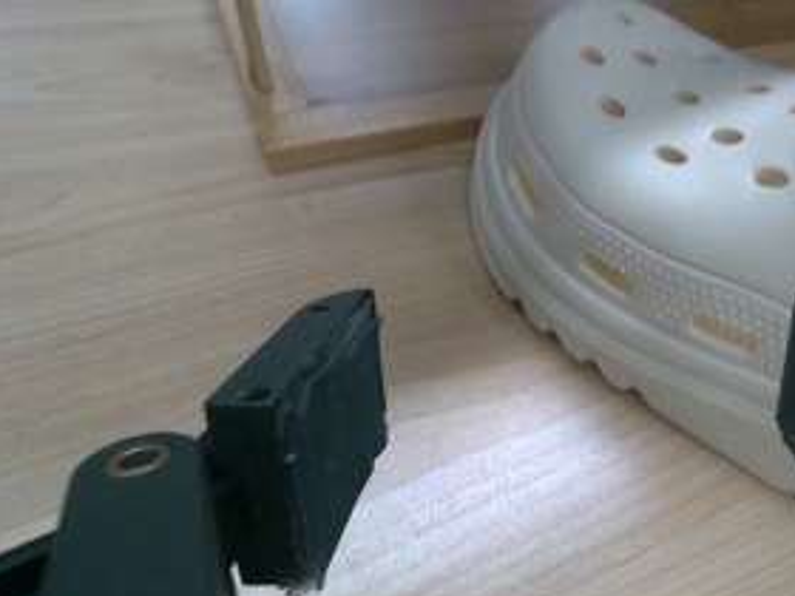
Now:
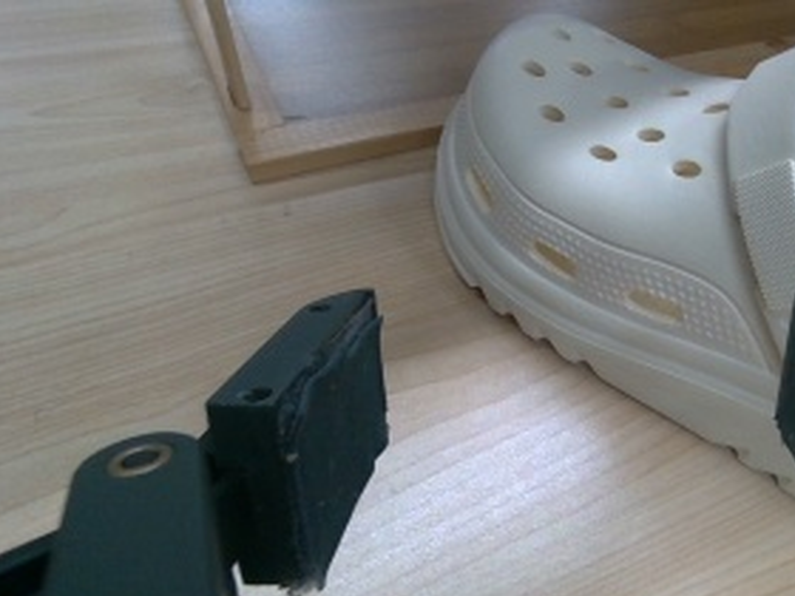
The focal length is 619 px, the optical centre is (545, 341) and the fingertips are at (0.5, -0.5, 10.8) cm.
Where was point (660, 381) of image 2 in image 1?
[717, 415]
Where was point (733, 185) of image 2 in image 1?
out of view
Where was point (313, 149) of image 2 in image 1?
[339, 136]
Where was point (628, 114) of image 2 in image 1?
[700, 111]
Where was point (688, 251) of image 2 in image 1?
[770, 273]
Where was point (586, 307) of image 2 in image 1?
[641, 330]
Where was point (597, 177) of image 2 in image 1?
[664, 182]
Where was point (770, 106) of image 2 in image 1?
out of view
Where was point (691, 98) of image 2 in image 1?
[773, 96]
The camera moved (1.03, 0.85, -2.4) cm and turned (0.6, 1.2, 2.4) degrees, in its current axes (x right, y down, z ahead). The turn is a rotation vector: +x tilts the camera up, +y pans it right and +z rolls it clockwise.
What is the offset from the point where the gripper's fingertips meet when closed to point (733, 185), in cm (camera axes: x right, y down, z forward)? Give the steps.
Same point in image 1: out of view, so can't triangulate
Depth by eye ≈ 17.2 cm
Right of the camera = (x − centre x) × depth / focal length = (733 − 545) × 17.2 / 619 = 5.2 cm
Down from the camera = (y − centre y) × depth / focal length = (185 − 341) × 17.2 / 619 = -4.3 cm
From the fingertips = (right, down, depth) − fingertips = (5.2, -4.3, 17.2) − (0.5, -0.5, 10.8) = (4.7, -3.8, 6.4) cm
Between the fingers? no
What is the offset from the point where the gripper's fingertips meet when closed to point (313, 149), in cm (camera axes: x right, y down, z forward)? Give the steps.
Same point in image 1: (339, 136)
Lens distortion: small
With the camera's turn undone = (339, 136) rotated by (-0.6, -1.2, -2.4) degrees = (317, 151)
Disparity in x = 317 − 313 = 4 px, too small to triangulate
Depth by eye ≈ 25.2 cm
Right of the camera = (x − centre x) × depth / focal length = (313 − 545) × 25.2 / 619 = -9.4 cm
Down from the camera = (y − centre y) × depth / focal length = (149 − 341) × 25.2 / 619 = -7.8 cm
From the fingertips = (right, down, depth) − fingertips = (-9.4, -7.8, 25.2) − (0.5, -0.5, 10.8) = (-9.9, -7.3, 14.4) cm
Between the fingers? no
